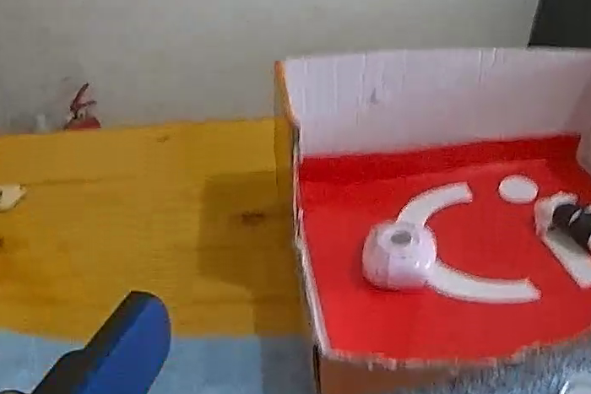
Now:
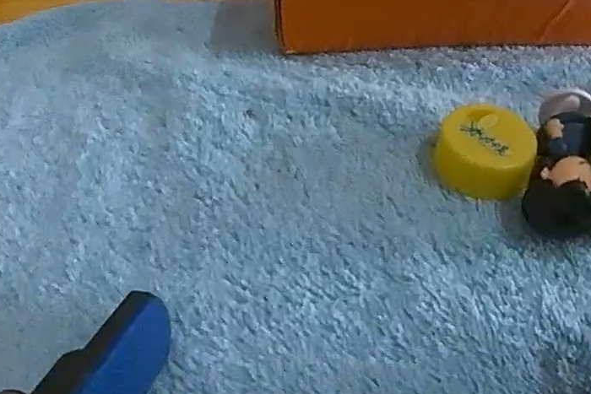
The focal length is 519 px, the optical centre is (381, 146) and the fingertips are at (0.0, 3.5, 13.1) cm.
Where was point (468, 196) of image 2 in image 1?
out of view
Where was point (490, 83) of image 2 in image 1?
out of view
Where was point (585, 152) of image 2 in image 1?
out of view
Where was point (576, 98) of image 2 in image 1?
out of view
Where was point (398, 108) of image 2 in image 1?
out of view
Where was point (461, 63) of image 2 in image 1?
out of view
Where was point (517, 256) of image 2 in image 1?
out of view
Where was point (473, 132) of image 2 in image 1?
out of view
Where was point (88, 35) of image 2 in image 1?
[160, 378]
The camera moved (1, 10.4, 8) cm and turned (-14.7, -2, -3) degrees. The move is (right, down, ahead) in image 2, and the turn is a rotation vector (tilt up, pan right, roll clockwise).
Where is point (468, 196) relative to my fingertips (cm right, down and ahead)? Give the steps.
Same point in image 1: out of view, so can't triangulate
Depth ≈ 15.2 cm
Right of the camera = (x - centre x) * depth / focal length = (468 - 381) * 15.2 / 519 = 2.5 cm
Down from the camera = (y - centre y) * depth / focal length = (196 - 146) * 15.2 / 519 = 1.5 cm
From the fingertips = (right, down, depth) - fingertips = (2.5, 1.5, 15.2) - (0.0, 3.5, 13.1) = (2.5, -2.0, 2.1) cm
Would closing now pinch that exact spot? no
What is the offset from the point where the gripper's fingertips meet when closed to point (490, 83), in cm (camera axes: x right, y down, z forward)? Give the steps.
Same point in image 1: out of view, so can't triangulate
Depth ≈ 19.0 cm
Right of the camera = (x - centre x) * depth / focal length = (490 - 381) * 19.0 / 519 = 4.0 cm
Down from the camera = (y - centre y) * depth / focal length = (83 - 146) * 19.0 / 519 = -2.3 cm
From the fingertips = (right, down, depth) - fingertips = (4.0, -2.3, 19.0) - (0.0, 3.5, 13.1) = (4.0, -5.8, 5.9) cm
Would closing now pinch that exact spot? no
